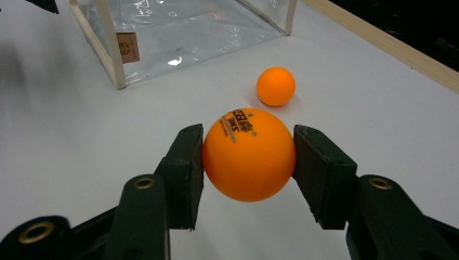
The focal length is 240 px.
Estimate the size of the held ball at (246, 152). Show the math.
Actual size ~ 3.1 cm
Edge pixels: (215, 121), (281, 187)
Apparent size = sqrt((281 - 215)**2 + (187 - 121)**2) = 93 px
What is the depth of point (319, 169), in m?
0.071
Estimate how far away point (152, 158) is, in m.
0.204
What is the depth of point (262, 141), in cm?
7.1
